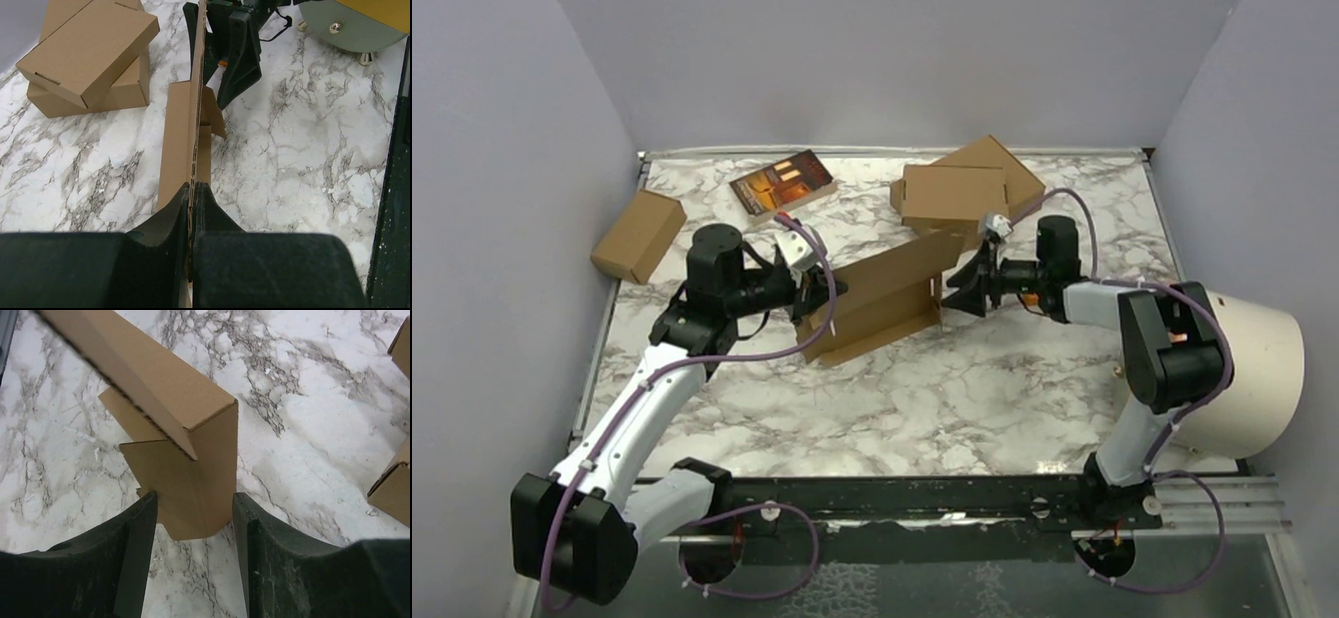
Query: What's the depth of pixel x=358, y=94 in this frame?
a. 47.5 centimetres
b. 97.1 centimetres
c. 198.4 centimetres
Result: a
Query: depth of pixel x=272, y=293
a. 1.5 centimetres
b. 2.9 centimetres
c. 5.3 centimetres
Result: b
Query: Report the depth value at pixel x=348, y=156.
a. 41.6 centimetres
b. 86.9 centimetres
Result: a
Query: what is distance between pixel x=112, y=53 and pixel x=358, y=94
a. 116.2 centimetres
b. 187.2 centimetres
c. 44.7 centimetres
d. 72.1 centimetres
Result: c
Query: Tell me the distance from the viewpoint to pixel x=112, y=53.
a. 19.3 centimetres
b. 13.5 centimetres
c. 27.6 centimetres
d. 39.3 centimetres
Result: d
